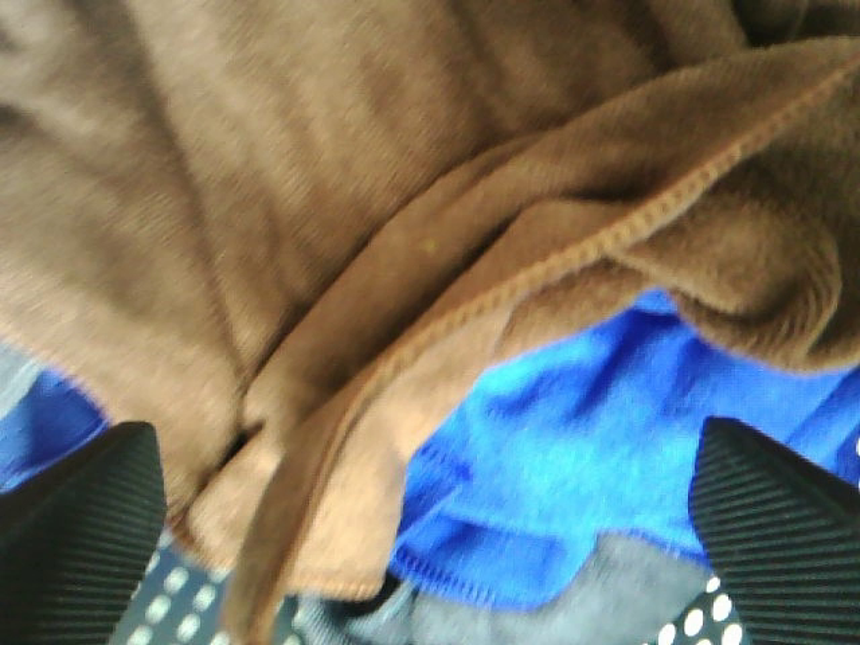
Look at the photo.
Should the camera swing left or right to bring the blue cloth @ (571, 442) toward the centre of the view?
Right.
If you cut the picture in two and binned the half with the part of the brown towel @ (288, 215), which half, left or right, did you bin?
Left.
